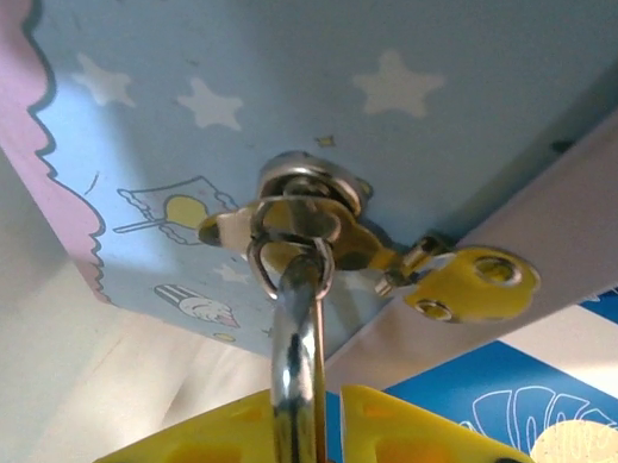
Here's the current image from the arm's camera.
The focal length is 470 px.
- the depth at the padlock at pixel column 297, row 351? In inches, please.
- About 2.4 in
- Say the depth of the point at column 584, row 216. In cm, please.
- About 4.7 cm
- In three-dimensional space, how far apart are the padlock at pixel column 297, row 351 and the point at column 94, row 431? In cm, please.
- About 22.9 cm
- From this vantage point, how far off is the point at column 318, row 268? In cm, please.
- About 6.7 cm
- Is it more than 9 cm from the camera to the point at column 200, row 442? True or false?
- False
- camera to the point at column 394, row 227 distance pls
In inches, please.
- About 2.4 in
